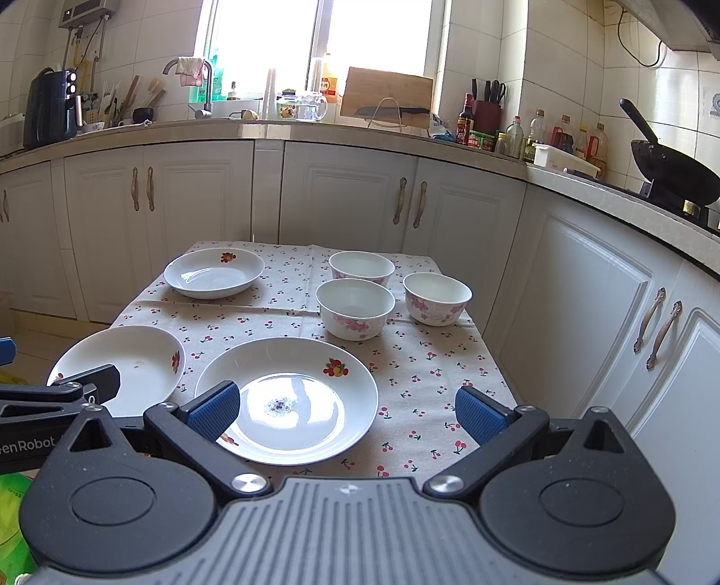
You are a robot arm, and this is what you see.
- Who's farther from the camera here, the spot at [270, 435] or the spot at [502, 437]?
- It's the spot at [270, 435].
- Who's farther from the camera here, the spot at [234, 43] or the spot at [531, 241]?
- It's the spot at [234, 43].
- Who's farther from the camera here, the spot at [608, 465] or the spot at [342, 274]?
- It's the spot at [342, 274].
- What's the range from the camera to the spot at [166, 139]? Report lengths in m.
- 0.766 meters or so.
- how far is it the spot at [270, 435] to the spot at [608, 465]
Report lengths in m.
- Somewhere around 0.291 meters.
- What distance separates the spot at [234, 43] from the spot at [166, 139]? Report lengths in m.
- approx 0.787 meters
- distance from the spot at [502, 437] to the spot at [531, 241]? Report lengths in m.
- Around 1.013 meters, point to point.
